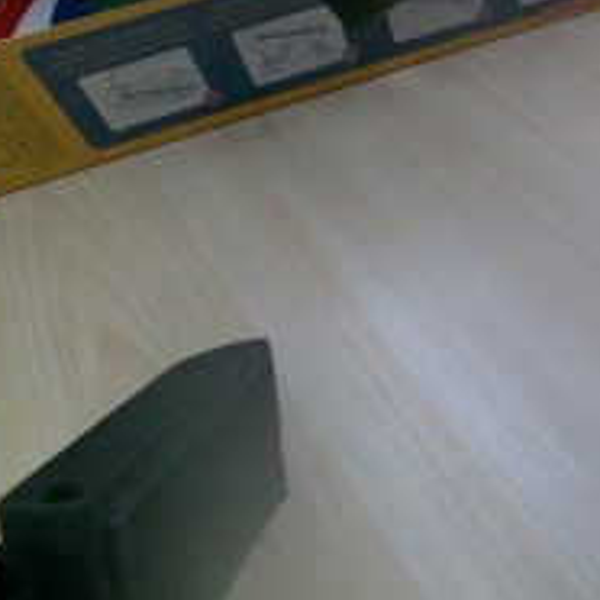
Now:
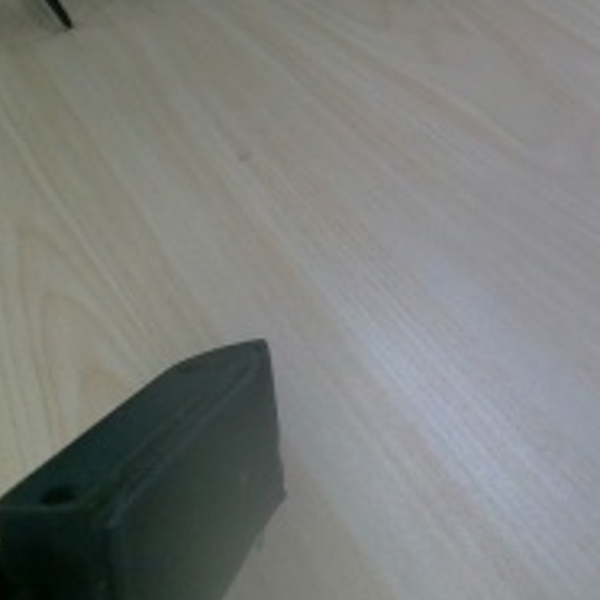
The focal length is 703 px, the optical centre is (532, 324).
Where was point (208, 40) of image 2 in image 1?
hidden
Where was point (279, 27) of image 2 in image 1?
out of view
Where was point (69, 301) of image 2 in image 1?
[88, 268]
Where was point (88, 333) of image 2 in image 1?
[107, 301]
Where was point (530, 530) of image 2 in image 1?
[552, 514]
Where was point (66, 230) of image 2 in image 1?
[84, 196]
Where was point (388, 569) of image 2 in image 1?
[408, 548]
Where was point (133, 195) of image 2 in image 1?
[153, 162]
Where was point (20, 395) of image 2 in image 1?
[39, 360]
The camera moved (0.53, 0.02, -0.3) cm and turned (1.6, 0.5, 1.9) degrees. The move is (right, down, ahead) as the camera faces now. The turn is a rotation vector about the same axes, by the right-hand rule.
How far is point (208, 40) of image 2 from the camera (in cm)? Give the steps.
In image 1: hidden, so can't triangulate
Depth by eye: about 31.9 cm
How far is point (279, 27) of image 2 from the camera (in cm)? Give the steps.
In image 1: out of view, so can't triangulate
Depth by eye: about 32.0 cm
